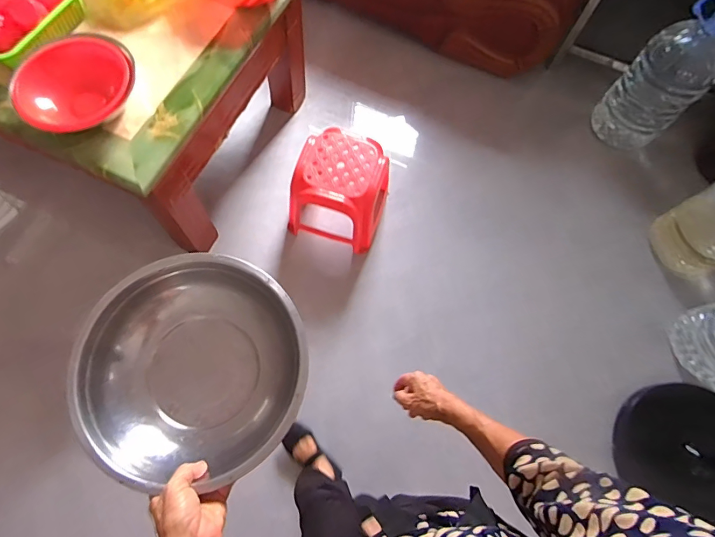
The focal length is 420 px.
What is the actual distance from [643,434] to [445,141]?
110.5 cm

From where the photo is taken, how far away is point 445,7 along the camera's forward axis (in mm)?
1519

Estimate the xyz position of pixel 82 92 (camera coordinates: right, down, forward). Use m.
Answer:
(-0.644, -0.410, 0.942)

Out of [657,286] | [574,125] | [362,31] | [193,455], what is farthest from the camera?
[362,31]

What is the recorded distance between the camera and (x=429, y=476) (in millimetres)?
1242

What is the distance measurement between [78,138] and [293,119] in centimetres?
79.5

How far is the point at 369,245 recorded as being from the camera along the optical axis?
1.388 meters

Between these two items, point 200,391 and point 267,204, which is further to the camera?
point 267,204

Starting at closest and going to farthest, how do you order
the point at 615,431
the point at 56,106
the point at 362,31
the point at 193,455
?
the point at 193,455
the point at 56,106
the point at 615,431
the point at 362,31

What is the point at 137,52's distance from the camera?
1.030m

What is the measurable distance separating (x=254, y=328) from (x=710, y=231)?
56.78 inches

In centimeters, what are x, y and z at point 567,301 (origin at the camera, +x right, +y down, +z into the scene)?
(70.2, 11.0, 147.3)

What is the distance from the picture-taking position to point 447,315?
1.410 metres

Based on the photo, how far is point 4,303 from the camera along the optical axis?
1345mm

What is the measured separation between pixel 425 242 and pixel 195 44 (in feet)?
2.961

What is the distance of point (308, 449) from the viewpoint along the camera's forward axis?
1135mm

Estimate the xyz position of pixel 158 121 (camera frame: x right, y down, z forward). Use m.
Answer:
(-0.480, -0.353, 0.983)

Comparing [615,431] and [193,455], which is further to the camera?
[615,431]

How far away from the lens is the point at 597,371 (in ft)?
4.517

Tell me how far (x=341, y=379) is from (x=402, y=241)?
1.638 feet

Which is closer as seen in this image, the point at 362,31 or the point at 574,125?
the point at 574,125

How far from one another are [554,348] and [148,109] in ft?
4.520

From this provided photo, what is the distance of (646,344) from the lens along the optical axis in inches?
54.91
